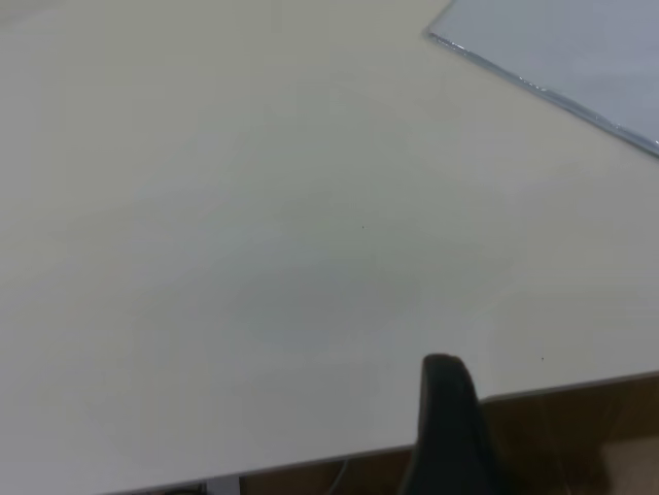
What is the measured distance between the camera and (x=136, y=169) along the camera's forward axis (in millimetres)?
559

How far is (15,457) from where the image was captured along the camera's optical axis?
1.496 feet

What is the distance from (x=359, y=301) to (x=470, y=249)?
0.102 meters

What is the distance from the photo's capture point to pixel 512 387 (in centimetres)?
47.3

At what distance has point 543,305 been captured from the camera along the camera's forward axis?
49.9 cm

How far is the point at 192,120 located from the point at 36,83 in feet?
0.516

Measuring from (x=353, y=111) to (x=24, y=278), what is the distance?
315 millimetres

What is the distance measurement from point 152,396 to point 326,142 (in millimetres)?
261

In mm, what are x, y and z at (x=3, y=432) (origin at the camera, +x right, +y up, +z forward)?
(-242, -129, 464)

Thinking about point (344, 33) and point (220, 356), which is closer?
point (220, 356)

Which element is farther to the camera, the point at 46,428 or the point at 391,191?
the point at 391,191

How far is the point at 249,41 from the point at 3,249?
294mm

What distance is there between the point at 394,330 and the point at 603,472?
94.4cm

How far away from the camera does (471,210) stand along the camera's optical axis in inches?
21.09

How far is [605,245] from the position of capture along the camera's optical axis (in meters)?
0.519

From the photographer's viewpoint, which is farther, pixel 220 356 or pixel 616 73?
pixel 616 73

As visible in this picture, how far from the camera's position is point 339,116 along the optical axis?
0.580 metres

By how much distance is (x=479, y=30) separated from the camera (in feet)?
2.024

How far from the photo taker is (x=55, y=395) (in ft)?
1.558

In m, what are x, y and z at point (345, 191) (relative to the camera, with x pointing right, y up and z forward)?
(0.008, 0.055, 0.546)

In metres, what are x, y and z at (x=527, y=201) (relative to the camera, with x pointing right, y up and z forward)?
(0.162, 0.045, 0.538)
